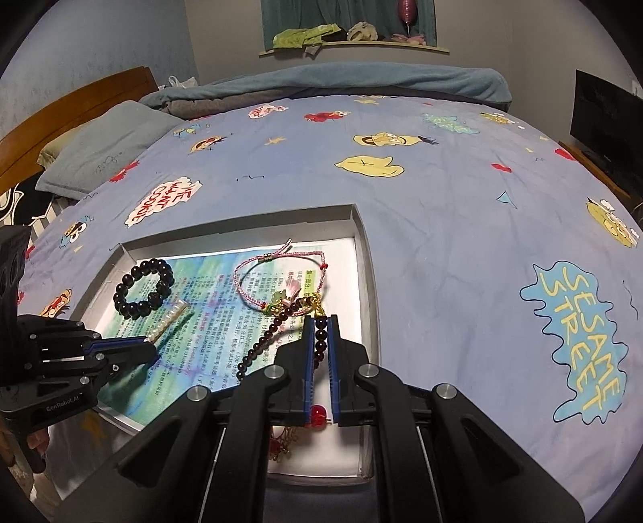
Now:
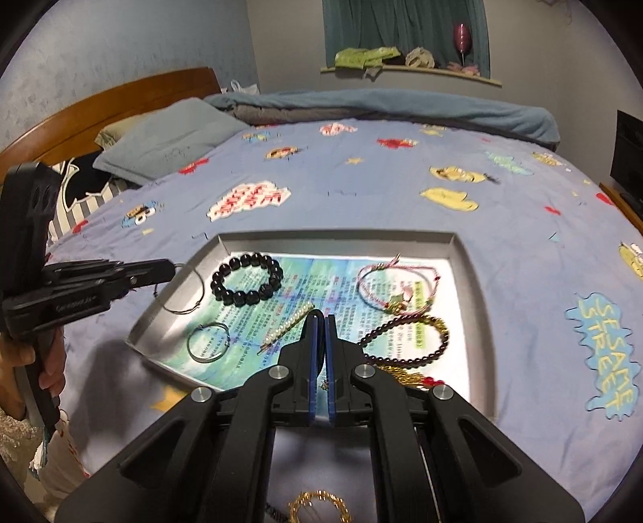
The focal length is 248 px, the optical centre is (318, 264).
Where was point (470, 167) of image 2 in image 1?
[403, 131]
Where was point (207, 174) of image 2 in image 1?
[134, 179]
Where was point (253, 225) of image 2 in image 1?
[160, 228]
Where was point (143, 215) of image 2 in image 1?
[76, 232]
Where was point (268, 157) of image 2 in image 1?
[192, 150]
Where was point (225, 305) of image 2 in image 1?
[125, 318]
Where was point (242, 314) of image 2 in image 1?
[136, 327]
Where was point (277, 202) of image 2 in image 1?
[187, 198]
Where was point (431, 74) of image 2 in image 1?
[373, 46]
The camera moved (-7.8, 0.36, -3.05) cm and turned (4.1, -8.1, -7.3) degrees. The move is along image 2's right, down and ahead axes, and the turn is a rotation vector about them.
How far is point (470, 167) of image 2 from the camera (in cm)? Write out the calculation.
In image 1: (403, 131)
Lens distortion: too large to triangulate
Depth by eye ~ 46.6 cm
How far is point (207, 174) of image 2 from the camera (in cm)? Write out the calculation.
In image 1: (134, 179)
Lens distortion: too large to triangulate
Depth by eye ~ 61.3 cm
